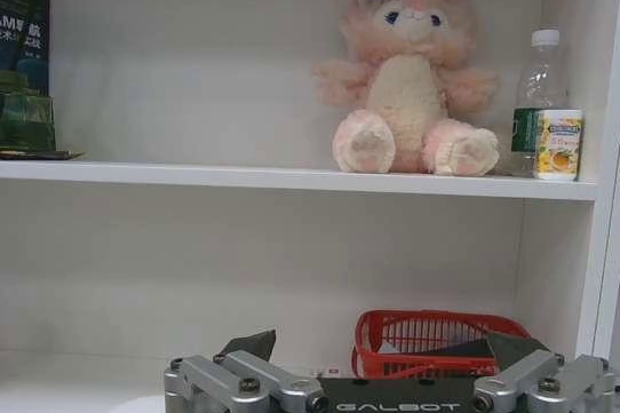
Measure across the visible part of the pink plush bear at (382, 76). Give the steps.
Physical span: about 23.1 cm
Edge pixels: (317, 78), (493, 75)
Apparent span = sqrt((493 - 317)^2 + (78 - 75)^2) = 176 px
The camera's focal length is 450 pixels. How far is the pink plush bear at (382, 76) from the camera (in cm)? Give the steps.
Depth = focal length * physical span / apparent span = 450 * 23.1 / 176 = 59.1 cm
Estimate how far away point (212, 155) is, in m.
0.719
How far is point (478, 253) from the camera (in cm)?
72.8
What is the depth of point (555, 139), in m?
0.503
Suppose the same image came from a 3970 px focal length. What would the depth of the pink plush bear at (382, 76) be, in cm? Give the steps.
Depth = focal length * physical span / apparent span = 3970 * 23.1 / 176 = 521.1 cm
